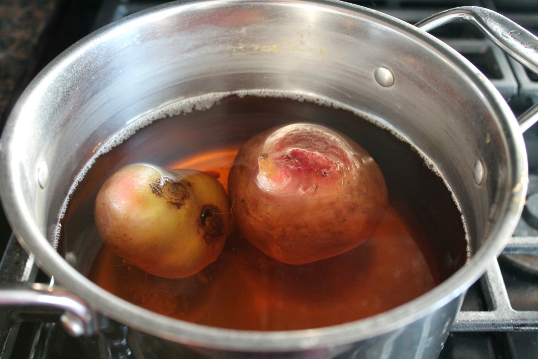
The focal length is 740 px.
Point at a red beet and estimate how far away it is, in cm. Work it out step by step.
Pixel: (306, 193)
Edges: (228, 182), (386, 204)
Size in pixels = √((386 - 228)² + (204 - 182)²) = 160 px
Physical size ≈ 8.0 cm
Distance from the camera = focal length × physical size / size in pixels = 740 × 8.0 / 160 = 37.0 cm
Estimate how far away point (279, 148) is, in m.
0.377
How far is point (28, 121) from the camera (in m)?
0.347
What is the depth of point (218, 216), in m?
0.389
